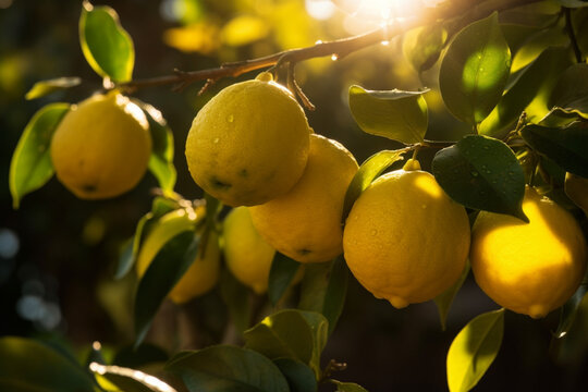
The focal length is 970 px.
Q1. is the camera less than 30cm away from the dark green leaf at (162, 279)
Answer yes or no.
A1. no

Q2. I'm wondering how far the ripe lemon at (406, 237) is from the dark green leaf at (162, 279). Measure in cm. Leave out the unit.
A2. 21.3

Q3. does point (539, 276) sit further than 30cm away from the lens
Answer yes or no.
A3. yes

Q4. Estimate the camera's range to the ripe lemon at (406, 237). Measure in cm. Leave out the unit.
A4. 49.8

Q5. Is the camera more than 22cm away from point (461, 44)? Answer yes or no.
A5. yes

